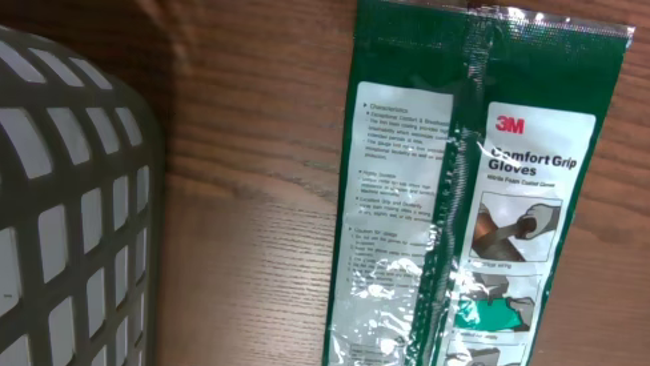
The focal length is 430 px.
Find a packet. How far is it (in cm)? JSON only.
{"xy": [482, 81], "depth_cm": 22.5}
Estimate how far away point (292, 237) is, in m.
0.26
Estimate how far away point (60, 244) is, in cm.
13.8
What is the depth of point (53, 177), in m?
0.13
